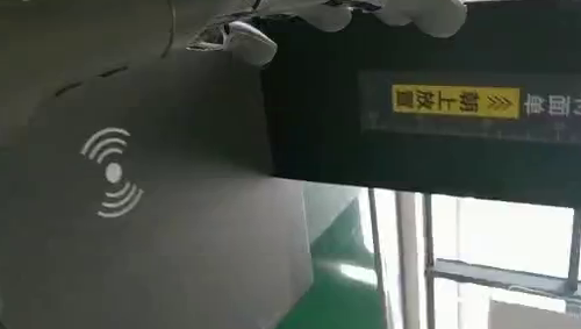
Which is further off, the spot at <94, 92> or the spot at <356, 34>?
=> spot at <356, 34>
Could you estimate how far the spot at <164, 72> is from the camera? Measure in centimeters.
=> 35.8
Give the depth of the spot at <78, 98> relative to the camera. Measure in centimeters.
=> 30.4
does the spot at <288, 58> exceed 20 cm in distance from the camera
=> Yes.
